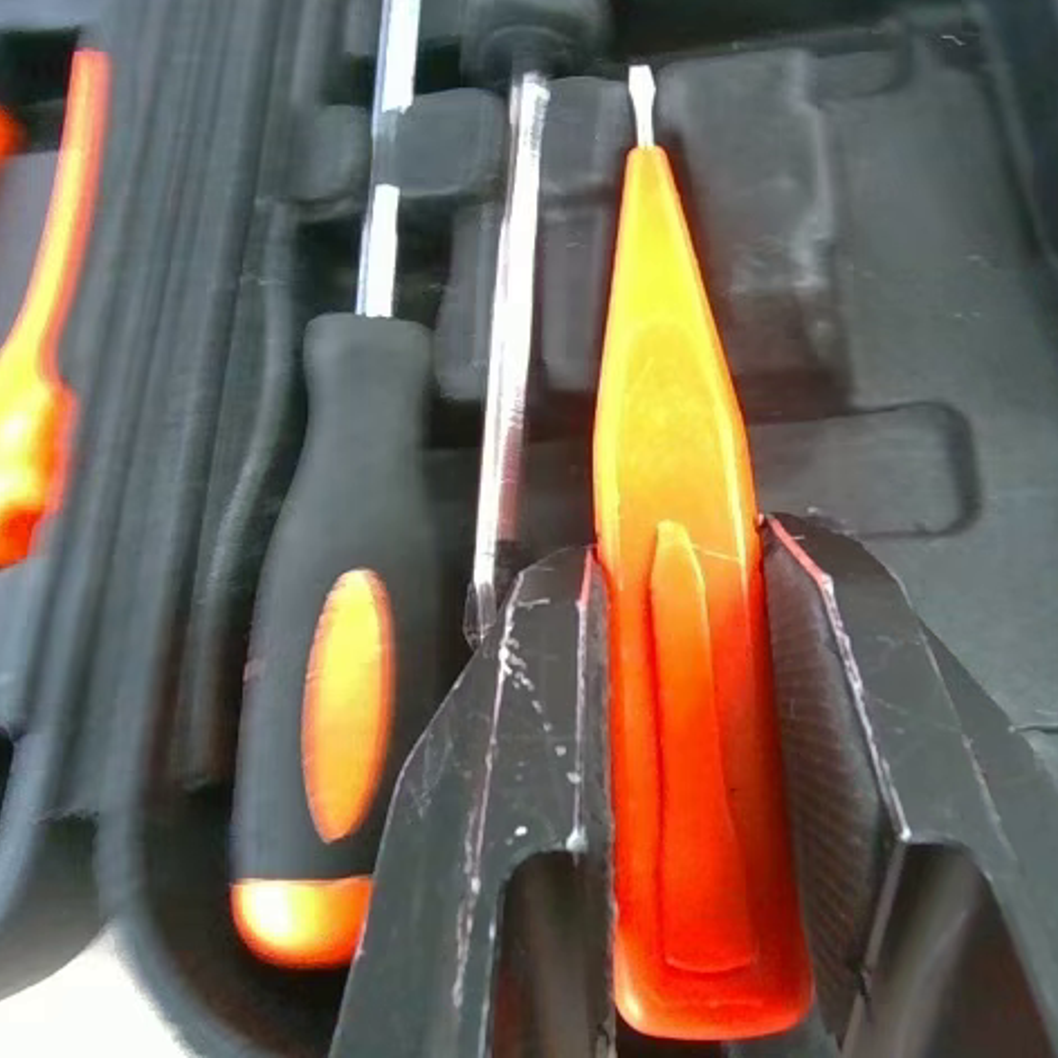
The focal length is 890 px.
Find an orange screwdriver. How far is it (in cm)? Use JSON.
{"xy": [708, 946], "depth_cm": 7.8}
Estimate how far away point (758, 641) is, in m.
0.09
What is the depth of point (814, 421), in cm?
12.0
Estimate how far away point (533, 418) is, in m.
0.12
